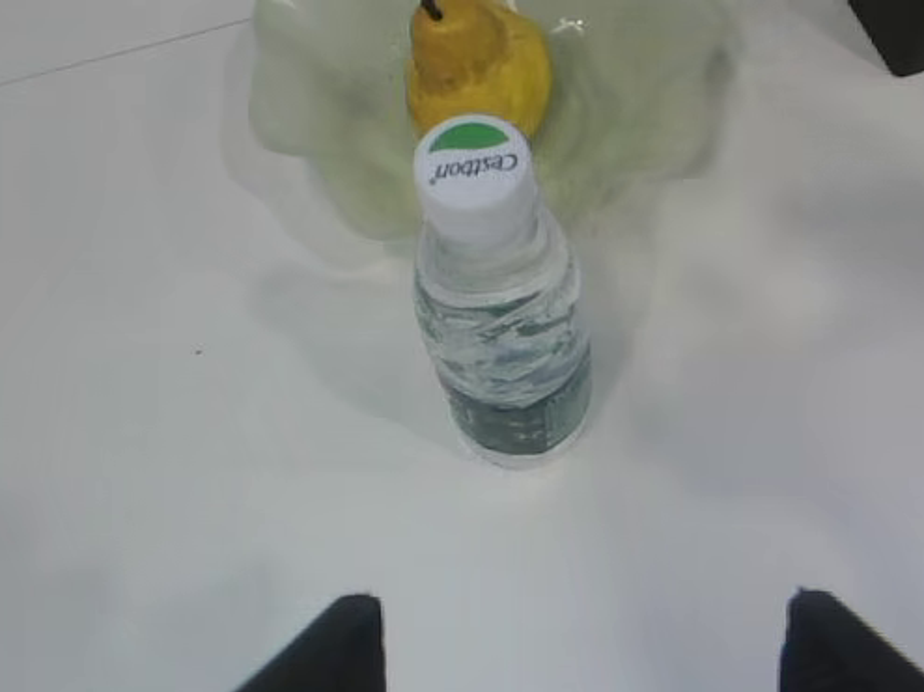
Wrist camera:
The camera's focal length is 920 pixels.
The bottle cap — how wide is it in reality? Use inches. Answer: 1.2 inches.
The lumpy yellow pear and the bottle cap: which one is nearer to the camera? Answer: The bottle cap.
